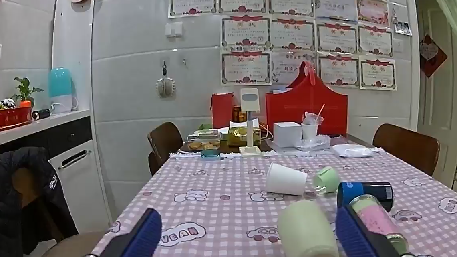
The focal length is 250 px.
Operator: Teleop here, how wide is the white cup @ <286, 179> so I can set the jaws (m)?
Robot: approximately 0.062 metres
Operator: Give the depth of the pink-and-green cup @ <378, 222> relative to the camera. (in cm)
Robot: approximately 30.8 centimetres
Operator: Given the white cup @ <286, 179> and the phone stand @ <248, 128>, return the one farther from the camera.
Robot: the phone stand
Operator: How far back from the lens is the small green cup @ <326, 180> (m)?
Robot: approximately 0.539 metres
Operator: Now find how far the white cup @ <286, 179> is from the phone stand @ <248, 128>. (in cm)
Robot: approximately 38.1 centimetres
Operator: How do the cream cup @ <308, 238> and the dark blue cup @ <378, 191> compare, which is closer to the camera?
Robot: the cream cup
